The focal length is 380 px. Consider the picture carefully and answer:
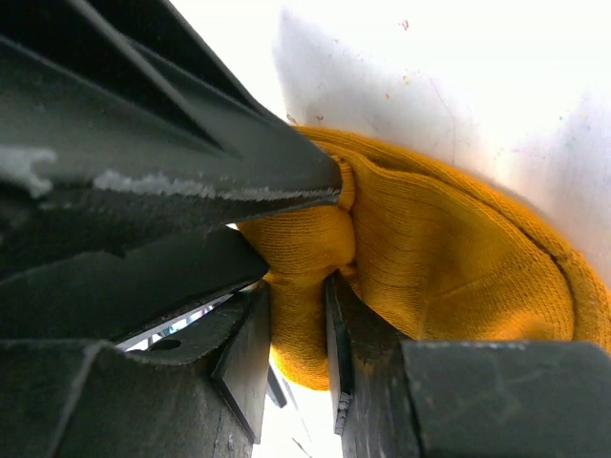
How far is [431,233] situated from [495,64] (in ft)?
0.156

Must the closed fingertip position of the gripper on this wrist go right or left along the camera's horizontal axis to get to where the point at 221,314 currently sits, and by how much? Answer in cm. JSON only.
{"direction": "left", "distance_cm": 1.8}

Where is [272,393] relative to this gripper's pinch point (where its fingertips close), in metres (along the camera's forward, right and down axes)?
(0.299, -0.043, 0.182)

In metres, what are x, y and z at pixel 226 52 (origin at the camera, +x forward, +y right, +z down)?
(0.137, -0.032, -0.064)

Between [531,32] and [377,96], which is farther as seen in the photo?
[377,96]

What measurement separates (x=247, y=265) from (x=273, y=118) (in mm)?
49

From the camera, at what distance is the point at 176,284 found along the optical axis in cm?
9.8

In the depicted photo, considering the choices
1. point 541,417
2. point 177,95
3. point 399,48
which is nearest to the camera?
point 541,417

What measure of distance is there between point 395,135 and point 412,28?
0.027 m

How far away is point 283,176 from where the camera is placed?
7.6cm

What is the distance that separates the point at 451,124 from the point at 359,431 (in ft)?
0.218

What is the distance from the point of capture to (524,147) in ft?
0.248

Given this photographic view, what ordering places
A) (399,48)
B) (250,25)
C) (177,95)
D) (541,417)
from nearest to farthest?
(541,417) < (177,95) < (399,48) < (250,25)

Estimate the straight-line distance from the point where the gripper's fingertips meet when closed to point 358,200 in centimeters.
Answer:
4.5

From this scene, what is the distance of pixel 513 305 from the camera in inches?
3.63

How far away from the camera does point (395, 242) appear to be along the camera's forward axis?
0.379 ft

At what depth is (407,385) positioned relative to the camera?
34 millimetres

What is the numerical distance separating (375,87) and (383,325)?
0.059 metres

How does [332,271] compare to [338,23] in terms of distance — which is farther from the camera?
[332,271]

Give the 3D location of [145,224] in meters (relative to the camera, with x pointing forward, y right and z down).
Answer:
(0.050, -0.023, 0.000)

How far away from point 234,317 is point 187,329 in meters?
0.012

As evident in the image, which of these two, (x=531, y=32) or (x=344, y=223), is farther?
(x=344, y=223)

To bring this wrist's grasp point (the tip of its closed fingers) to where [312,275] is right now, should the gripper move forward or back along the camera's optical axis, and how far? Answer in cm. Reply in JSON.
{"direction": "back", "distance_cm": 2.4}

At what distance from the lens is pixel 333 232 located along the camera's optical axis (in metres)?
0.120

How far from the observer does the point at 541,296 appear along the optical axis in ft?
0.283

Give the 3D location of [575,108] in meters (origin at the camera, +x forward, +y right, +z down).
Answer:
(0.065, 0.046, -0.021)

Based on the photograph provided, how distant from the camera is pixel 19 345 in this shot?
0.034 meters
